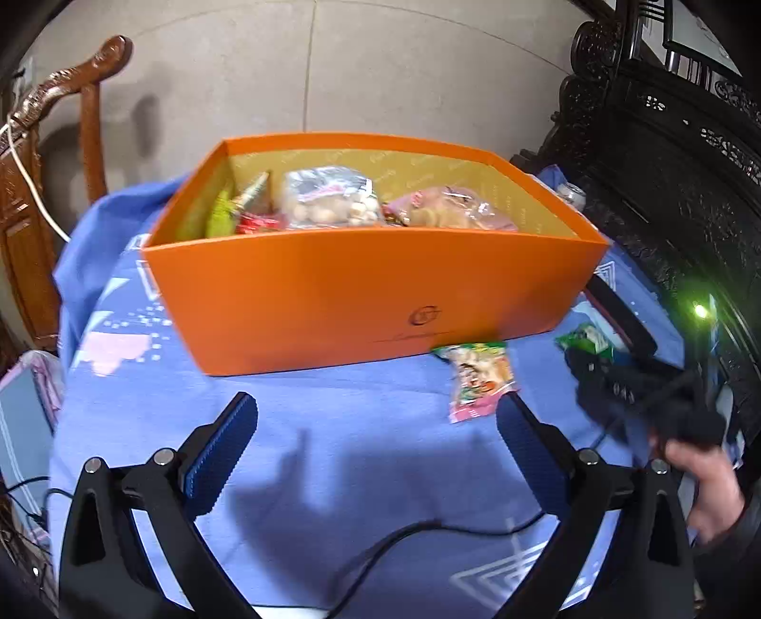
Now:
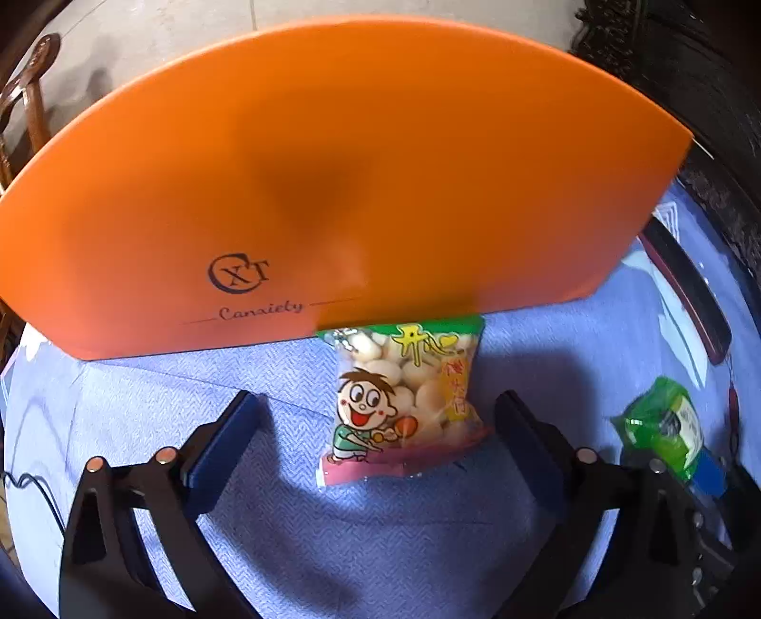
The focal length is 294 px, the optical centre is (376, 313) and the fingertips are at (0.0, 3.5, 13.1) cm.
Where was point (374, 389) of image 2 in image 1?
[470, 371]
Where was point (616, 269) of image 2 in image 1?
[568, 313]
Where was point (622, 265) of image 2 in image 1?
[571, 311]
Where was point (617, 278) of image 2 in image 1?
[569, 319]
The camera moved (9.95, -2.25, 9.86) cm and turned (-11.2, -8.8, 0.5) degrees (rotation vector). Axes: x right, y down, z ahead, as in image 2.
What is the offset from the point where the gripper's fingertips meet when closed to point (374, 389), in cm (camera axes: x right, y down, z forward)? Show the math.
Same point in image 1: (470, 371)
Lens distortion: small
Without the rotation = (470, 371) rotated by (11.2, 8.8, -0.5) degrees = (521, 313)
Parallax in x = 521 − 374 = 147 px
Pixels from centre = 521 − 376 = 145 px
Depth = (focal length × move right − pixels from centre × move ahead) ÷ parallax = (294 × 9.95 − 145 × 9.86) ÷ 147 = (2925.3 − 1429.7) ÷ 147 = 1495.6 ÷ 147 = 10.2 cm
Right of the camera = (x − centre x) × depth ÷ focal length = (374 − 376) × 10.2 ÷ 294 = -0.1 cm
Down from the camera = (y − centre y) × depth ÷ focal length = (389 − 313) × 10.2 ÷ 294 = 2.6 cm
Offset = (right, down, depth) − fingertips = (-0.1, 2.6, 10.2) − (0.0, 3.5, 13.1) = (-0.1, -0.9, -2.9) cm
Between the fingers? maybe
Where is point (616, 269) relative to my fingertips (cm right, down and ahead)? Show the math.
Same point in image 1: (568, 313)
Lens distortion: too large to triangulate
Depth ≈ 13.9 cm
Right of the camera ≈ 15.3 cm
Down from the camera ≈ -2.8 cm
Offset = (right, down, depth) − fingertips = (15.3, -2.8, 13.9) − (0.0, 3.5, 13.1) = (15.3, -6.3, 0.8) cm
Between the fingers? no
